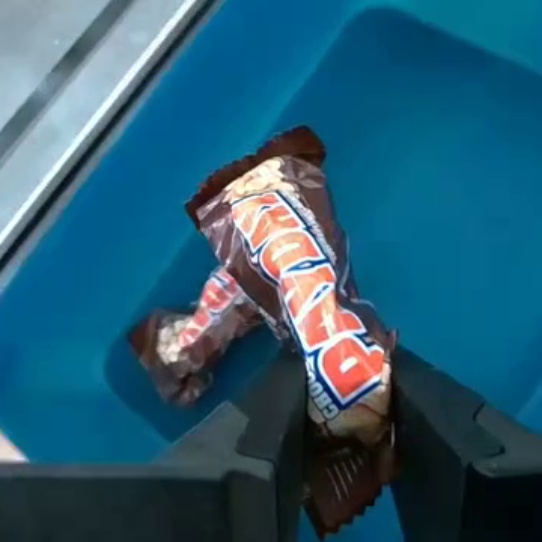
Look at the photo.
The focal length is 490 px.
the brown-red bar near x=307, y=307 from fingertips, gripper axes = Left 0.3 inches / up 0.7 inches / back 0.5 inches
